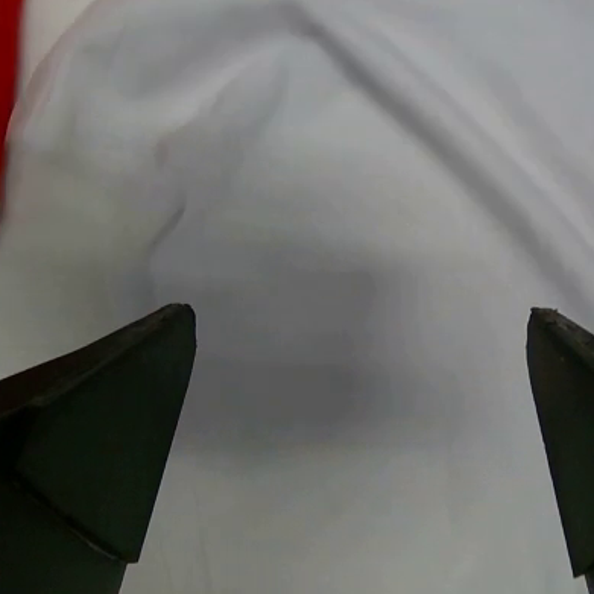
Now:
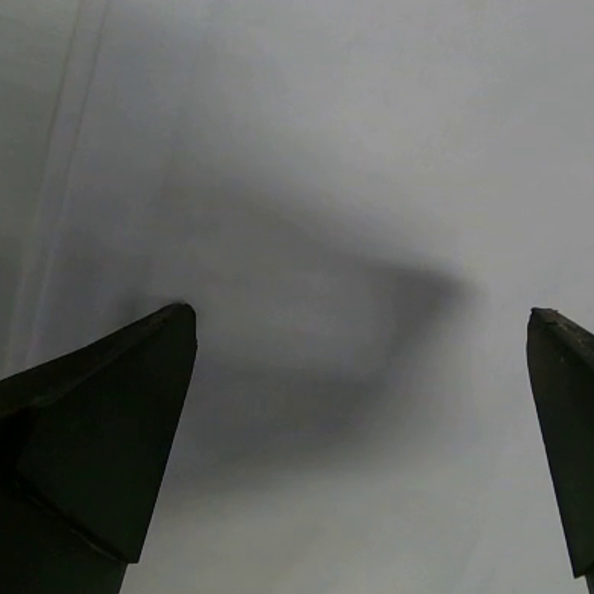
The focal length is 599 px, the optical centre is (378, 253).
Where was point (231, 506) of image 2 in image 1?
out of view
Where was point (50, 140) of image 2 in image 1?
hidden
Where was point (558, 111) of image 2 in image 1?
[346, 452]
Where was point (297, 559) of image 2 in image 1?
out of view
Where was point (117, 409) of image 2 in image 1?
on the gripper
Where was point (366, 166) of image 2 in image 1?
[217, 520]
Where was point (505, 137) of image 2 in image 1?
[311, 478]
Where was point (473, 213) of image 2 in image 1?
[305, 527]
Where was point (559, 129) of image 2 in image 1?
[352, 462]
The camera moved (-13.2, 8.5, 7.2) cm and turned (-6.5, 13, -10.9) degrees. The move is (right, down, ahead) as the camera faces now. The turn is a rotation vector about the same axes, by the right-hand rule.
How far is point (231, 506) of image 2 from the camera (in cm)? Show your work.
In image 1: out of view, so can't triangulate
Depth by eye ~ 18.0 cm
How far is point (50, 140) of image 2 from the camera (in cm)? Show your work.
In image 1: hidden, so can't triangulate
Depth by eye ~ 12.7 cm
